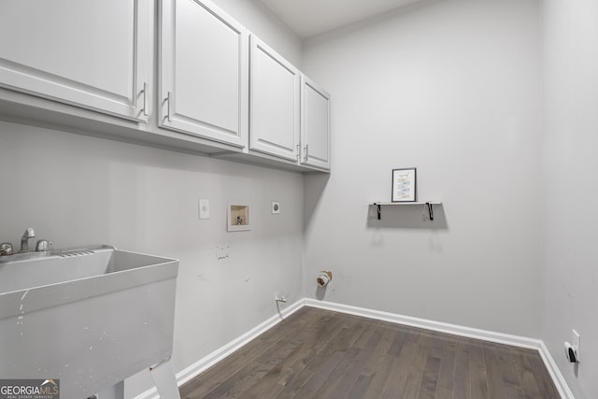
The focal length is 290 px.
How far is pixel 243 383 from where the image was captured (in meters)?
1.68

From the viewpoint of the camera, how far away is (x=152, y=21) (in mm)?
1263

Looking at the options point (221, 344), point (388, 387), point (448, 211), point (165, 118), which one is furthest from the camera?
point (448, 211)

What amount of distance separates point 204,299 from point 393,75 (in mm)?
2431

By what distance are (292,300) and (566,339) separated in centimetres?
200

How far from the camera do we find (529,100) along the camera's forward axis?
2107 mm

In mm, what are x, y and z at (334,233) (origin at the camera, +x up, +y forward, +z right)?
(-338, 2875, 361)

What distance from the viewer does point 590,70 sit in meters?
1.29

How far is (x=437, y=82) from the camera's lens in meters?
2.42

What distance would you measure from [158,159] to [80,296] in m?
0.97

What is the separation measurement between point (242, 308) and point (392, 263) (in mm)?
1369

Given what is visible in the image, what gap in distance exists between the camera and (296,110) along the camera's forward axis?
7.69 feet

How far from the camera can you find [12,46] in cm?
87

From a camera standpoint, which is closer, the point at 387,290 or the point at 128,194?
the point at 128,194

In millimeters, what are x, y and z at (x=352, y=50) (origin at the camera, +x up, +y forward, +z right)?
(1458, 2811, 527)

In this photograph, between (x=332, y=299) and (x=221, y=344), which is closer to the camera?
(x=221, y=344)

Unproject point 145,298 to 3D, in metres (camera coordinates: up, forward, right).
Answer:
(-0.32, 0.93, -0.50)

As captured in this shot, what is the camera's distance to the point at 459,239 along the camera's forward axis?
2.33 meters

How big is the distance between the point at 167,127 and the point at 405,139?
1982mm

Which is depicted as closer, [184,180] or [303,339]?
[184,180]

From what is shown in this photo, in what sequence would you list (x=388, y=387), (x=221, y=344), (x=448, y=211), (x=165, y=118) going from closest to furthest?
(x=165, y=118) < (x=388, y=387) < (x=221, y=344) < (x=448, y=211)

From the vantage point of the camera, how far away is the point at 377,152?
2666 millimetres

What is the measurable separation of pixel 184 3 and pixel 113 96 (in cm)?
63
